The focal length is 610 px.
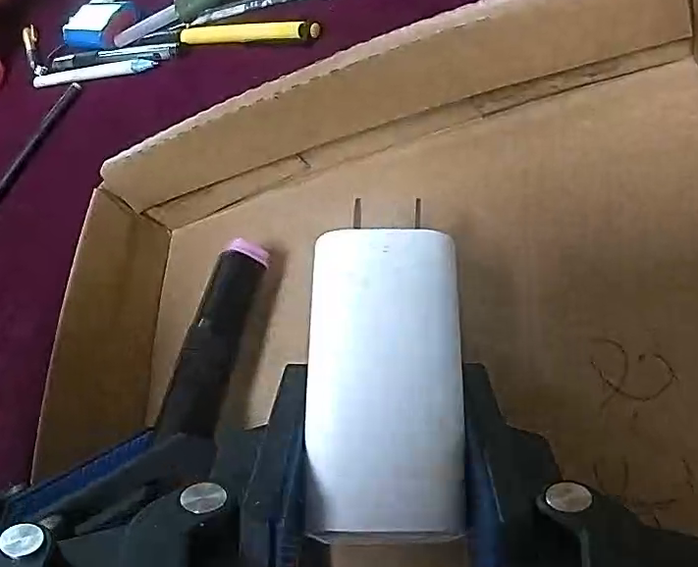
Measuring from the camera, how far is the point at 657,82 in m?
0.145

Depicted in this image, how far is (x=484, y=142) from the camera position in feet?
0.546

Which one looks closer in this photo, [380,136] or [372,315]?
[372,315]

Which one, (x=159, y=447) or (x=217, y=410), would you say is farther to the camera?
(x=217, y=410)

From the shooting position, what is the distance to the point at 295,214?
192 millimetres

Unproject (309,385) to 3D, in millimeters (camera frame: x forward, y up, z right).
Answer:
(103, -18, -7)

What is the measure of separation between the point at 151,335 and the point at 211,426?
63 mm

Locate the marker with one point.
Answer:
(225, 316)

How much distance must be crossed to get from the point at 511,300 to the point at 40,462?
141 mm

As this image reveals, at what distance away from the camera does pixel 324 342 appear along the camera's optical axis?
10.5cm

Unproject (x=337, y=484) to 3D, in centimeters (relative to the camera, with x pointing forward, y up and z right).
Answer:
(9.2, -3.2, -0.2)

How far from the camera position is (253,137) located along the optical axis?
182 mm

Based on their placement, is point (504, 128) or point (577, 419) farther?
point (504, 128)

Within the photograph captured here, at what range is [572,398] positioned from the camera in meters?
0.126

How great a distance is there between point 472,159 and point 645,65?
0.058 meters

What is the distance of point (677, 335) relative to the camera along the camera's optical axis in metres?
0.119

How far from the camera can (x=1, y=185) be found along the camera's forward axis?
0.318m

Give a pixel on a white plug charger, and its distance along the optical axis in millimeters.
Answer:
(384, 335), 103 millimeters

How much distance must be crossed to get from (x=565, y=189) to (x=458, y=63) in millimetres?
45
